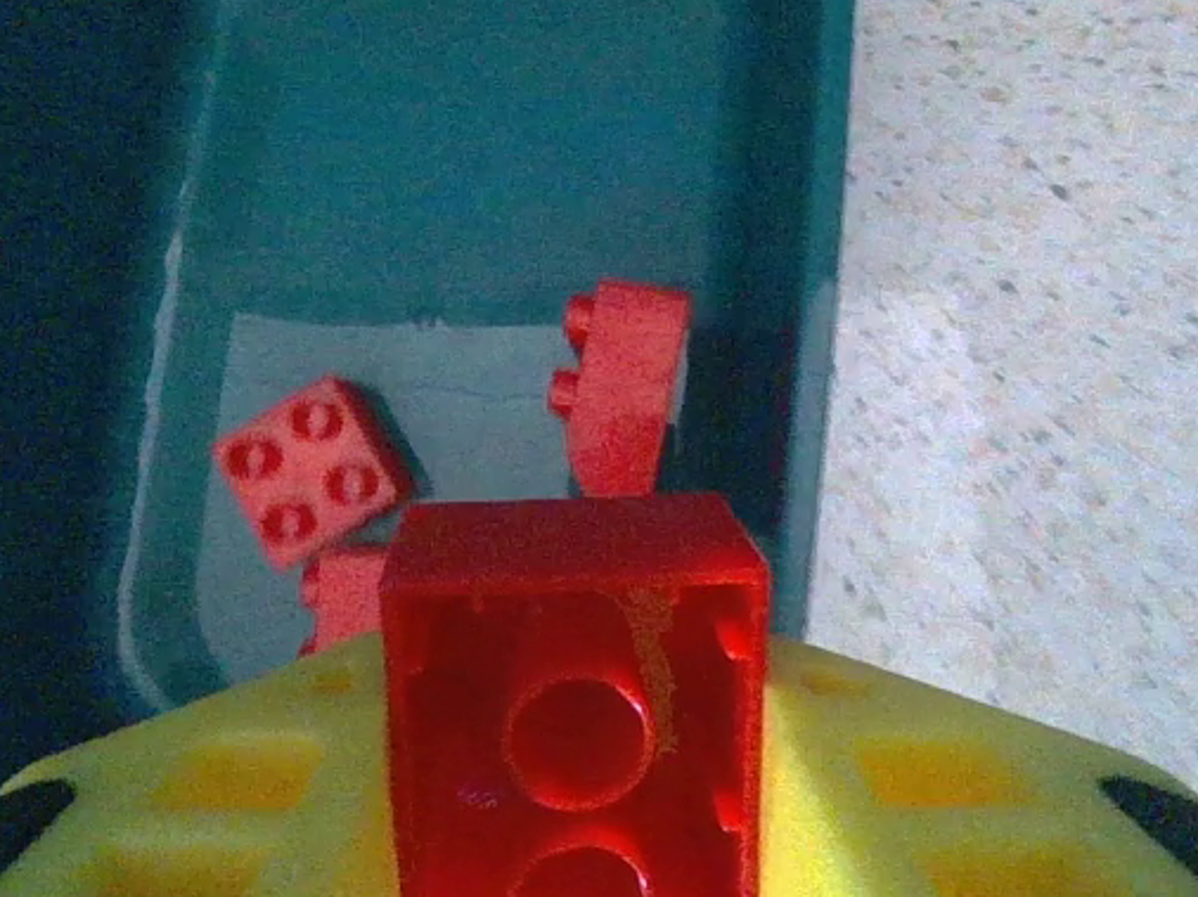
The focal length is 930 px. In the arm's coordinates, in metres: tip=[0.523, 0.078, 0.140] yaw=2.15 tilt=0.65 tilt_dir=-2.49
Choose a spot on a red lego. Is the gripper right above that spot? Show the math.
Red lego: at (574, 673)
Spot straight below the gripper: (578, 682)
Gap right in the picture ≈ 0.001 m
Gap up in the picture ≈ 0.004 m
Picture right, in the arm's axes = (cos(yaw), sin(yaw)) = (cos(2.15), sin(2.15)) = (-0.547, 0.837)
Picture up, in the arm's axes = (-sin(yaw), cos(yaw)) = (-0.837, -0.547)
Move = gap right · picture right + gap up · picture up = 0.001 · (-0.547, 0.837) + 0.004 · (-0.837, -0.547) = (-0.004, -0.001) m
Goal = tip + move = (0.523, 0.078) + (-0.004, -0.001) = (0.519, 0.077) m
Distance to move = √((-0.004)² + (-0.001)²) = 0.004 m
Lined up (within 0.02 m)? 0.004 < 0.02, so yes
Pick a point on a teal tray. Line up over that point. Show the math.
Teal tray: at (41, 235)
Spot straight below the gripper: (578, 682)
Gap right in the picture ≈ -0.115 m
Gap up in the picture ≈ 0.074 m
Picture right, in the arm's axes = (cos(yaw), sin(yaw)) = (cos(2.15), sin(2.15)) = (-0.547, 0.837)
Picture up, in the arm's axes = (-sin(yaw), cos(yaw)) = (-0.837, -0.547)
Move = gap right · picture right + gap up · picture up = -0.115 · (-0.547, 0.837) + 0.074 · (-0.837, -0.547) = (0.001, -0.137) m
Goal = tip + move = (0.523, 0.078) + (0.001, -0.137) = (0.524, -0.059) m
Distance to move = √(0.001² + (-0.137)²) = 0.137 m
Lined up to begin with (within 0.02 m)? 0.137 ≥ 0.02, so no
